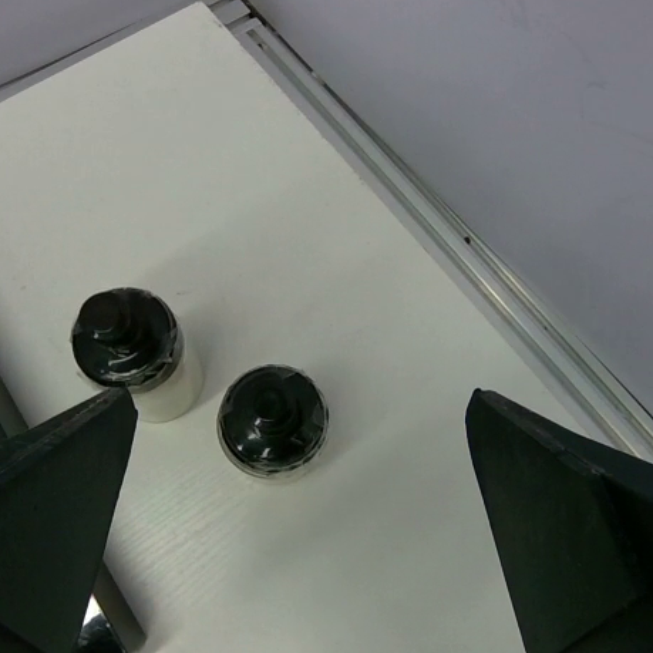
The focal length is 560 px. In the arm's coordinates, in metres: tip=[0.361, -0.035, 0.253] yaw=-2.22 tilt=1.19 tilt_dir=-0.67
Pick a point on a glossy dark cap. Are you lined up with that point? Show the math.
Glossy dark cap: pixel (271, 424)
Spot straight below the gripper: (287, 457)
Gap right in the picture ≈ -0.008 m
Gap up in the picture ≈ 0.014 m
Picture right, in the arm's axes = (cos(yaw), sin(yaw)) = (cos(-2.22), sin(-2.22)) = (-0.605, -0.797)
Picture up, in the arm's axes = (-sin(yaw), cos(yaw)) = (0.797, -0.605)
Move = gap right · picture right + gap up · picture up = -0.008 · (-0.605, -0.797) + 0.014 · (0.797, -0.605) = (0.016, -0.002) m
New position = tip + move = (0.361, -0.035) + (0.016, -0.002) = (0.377, -0.037) m
Length of the move = √(0.016² + (-0.002)²) = 0.016 m
Lined up (within 0.02 m)? 0.016 < 0.02, so yes
